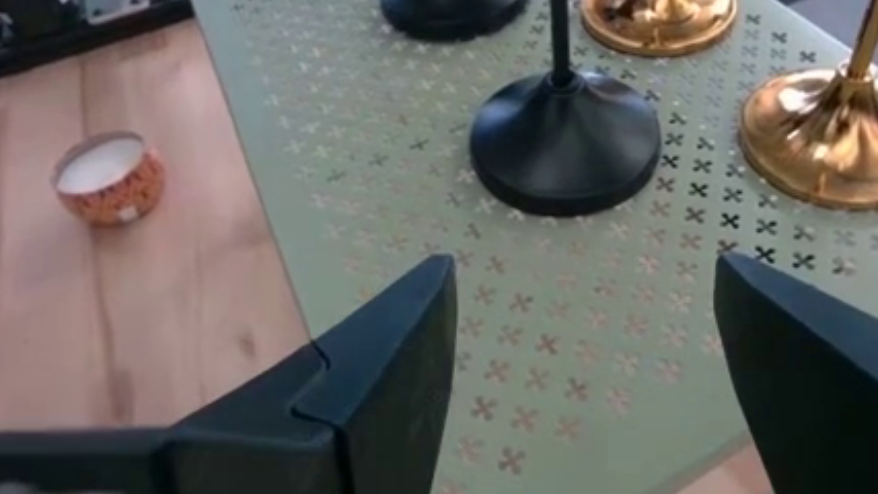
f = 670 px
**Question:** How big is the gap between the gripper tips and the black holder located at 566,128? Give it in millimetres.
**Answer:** Approximately 116 mm.

